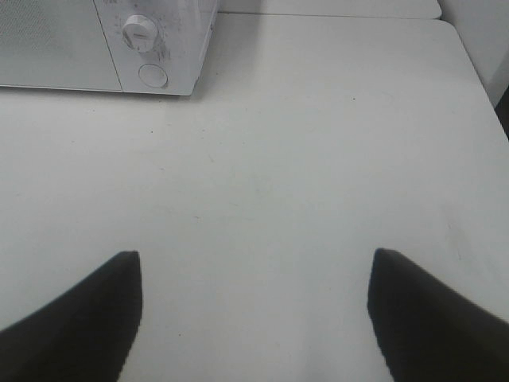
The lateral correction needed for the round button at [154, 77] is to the left.
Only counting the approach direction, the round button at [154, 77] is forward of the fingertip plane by 41.7 centimeters.
